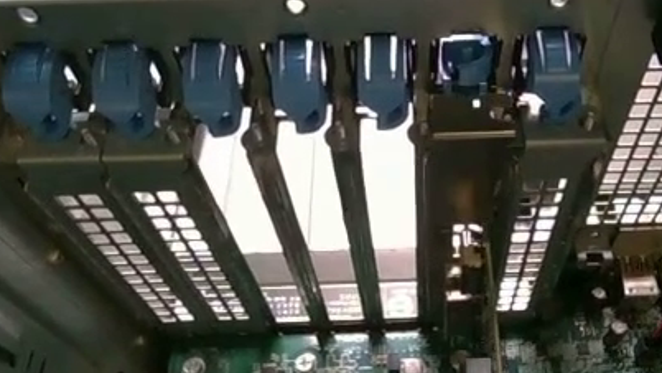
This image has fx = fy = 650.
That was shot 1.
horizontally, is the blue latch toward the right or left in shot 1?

Right

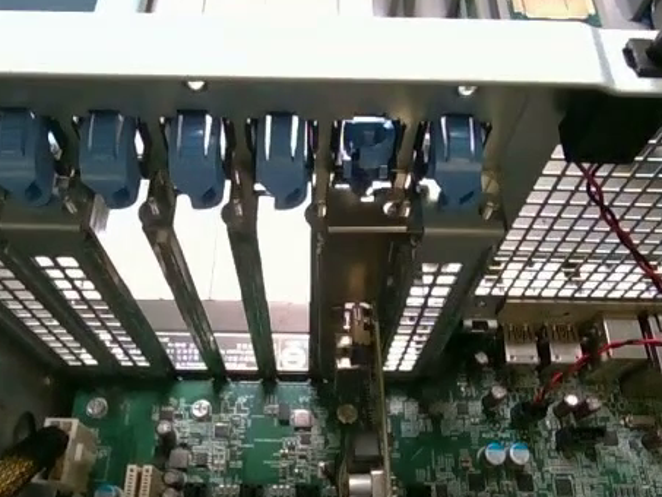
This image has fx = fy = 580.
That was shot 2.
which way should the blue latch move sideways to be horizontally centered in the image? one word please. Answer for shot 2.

Right

